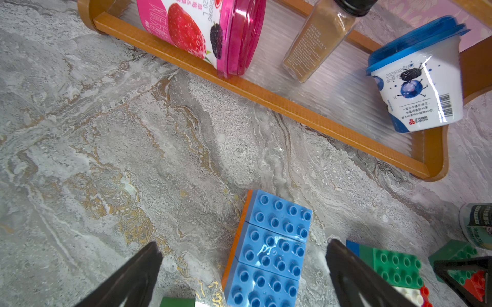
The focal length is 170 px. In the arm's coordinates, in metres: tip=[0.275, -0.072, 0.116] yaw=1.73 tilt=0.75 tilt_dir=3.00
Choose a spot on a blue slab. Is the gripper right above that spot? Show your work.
Blue slab: at (274, 244)
Spot straight below the gripper: (219, 221)
Offset right in the picture ≈ 0.047 m
Offset up in the picture ≈ -0.016 m
Picture right, in the arm's axes = (cos(yaw), sin(yaw)) = (cos(1.73), sin(1.73)) = (-0.159, 0.987)
Picture up, in the arm's axes = (-sin(yaw), cos(yaw)) = (-0.987, -0.159)
Move = offset right × picture right + offset up × picture up = 0.047 × (-0.159, 0.987) + (-0.016) × (-0.987, -0.159) = (0.008, 0.049) m
New position = tip + move = (0.275, -0.072) + (0.008, 0.049) = (0.283, -0.023) m
Length of the move = √(0.008² + 0.049²) = 0.050 m
Lined up (within 0.02 m)? 0.050 ≥ 0.02, so no
